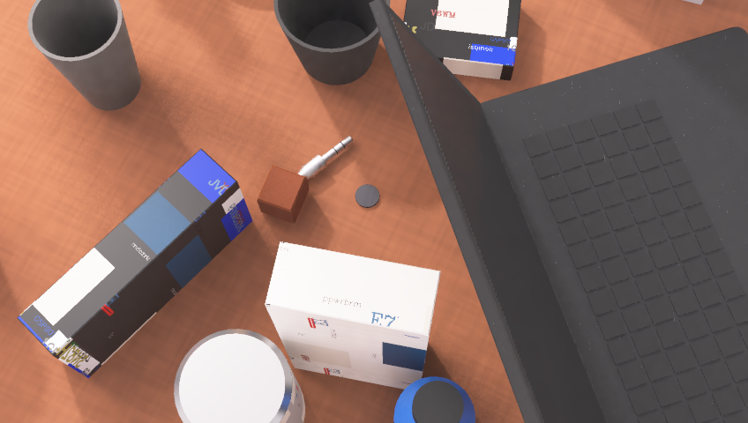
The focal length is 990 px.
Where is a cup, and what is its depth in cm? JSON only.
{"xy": [331, 33], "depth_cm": 81.8}
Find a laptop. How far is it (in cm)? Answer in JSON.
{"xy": [602, 226], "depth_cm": 74.8}
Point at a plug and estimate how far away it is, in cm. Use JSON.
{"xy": [321, 161], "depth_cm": 77.0}
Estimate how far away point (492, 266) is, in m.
0.560
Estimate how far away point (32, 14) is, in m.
0.715
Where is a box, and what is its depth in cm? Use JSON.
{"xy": [352, 314], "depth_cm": 55.0}
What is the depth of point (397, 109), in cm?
79.8
